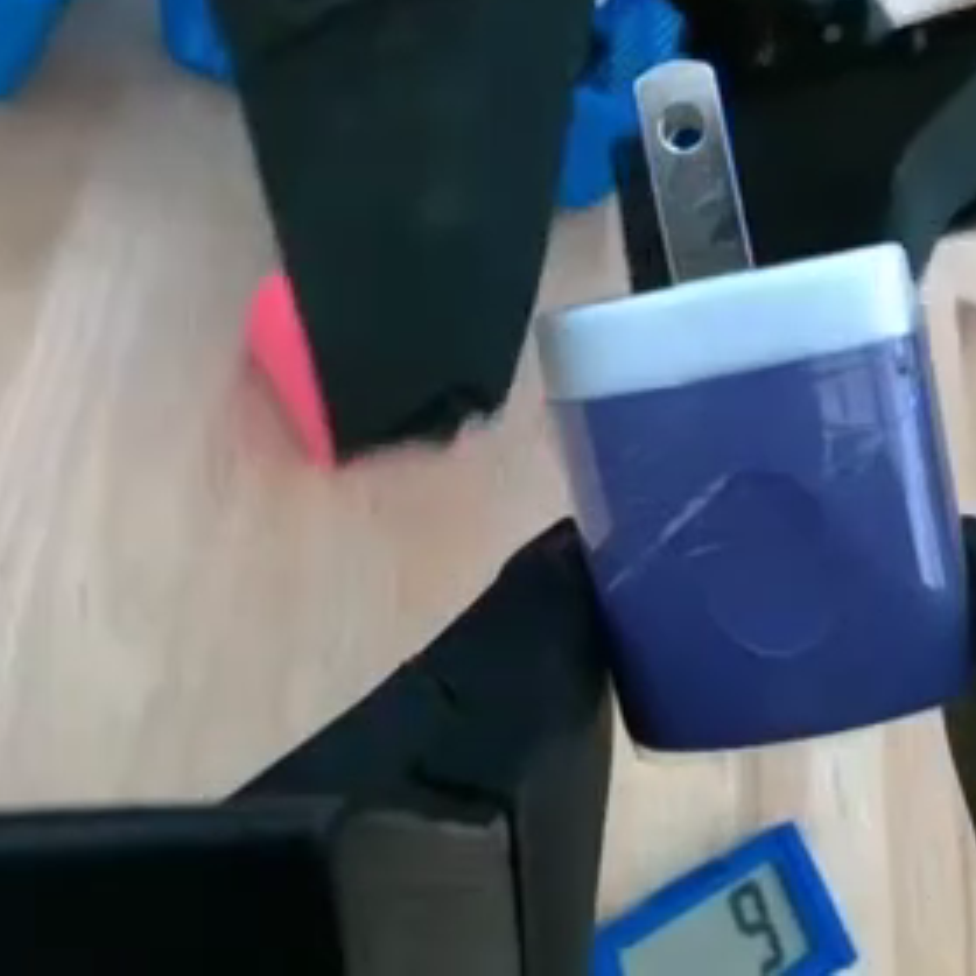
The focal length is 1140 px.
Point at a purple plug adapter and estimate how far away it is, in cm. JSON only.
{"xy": [764, 505], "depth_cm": 8.5}
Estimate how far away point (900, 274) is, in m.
0.089
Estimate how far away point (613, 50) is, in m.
0.346
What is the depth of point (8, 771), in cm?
21.4
